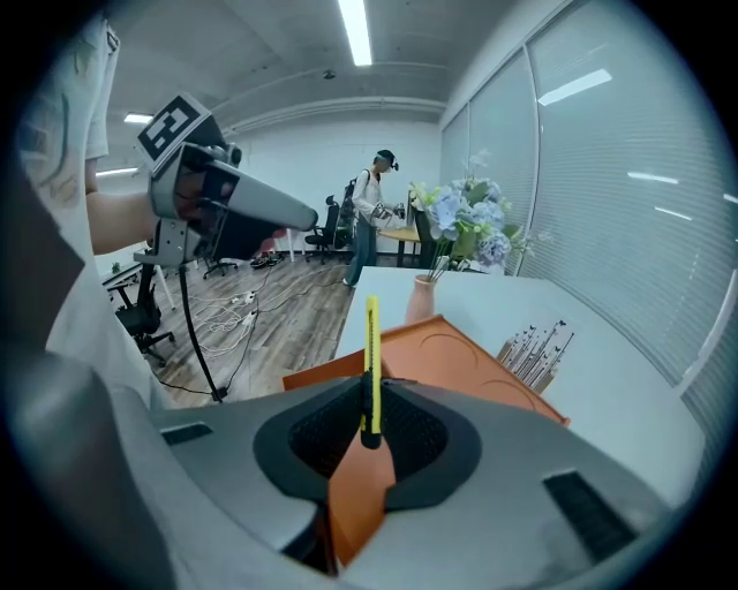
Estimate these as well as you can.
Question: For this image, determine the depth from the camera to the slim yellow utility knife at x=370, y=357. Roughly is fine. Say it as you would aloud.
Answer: twelve centimetres

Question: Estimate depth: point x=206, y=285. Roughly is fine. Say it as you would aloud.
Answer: two hundred fifty-two centimetres

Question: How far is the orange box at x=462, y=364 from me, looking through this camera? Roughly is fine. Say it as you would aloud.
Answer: twenty-one centimetres

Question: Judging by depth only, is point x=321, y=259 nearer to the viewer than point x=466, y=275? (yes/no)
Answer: no

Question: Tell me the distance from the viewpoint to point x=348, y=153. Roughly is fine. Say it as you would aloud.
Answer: two hundred seventy-five centimetres

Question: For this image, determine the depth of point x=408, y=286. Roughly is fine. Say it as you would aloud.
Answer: fifty-nine centimetres

